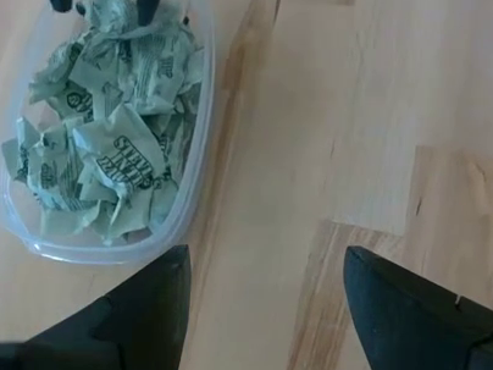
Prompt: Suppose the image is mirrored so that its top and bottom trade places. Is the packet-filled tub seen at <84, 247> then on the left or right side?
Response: left

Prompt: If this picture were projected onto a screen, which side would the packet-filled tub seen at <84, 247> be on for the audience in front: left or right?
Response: left

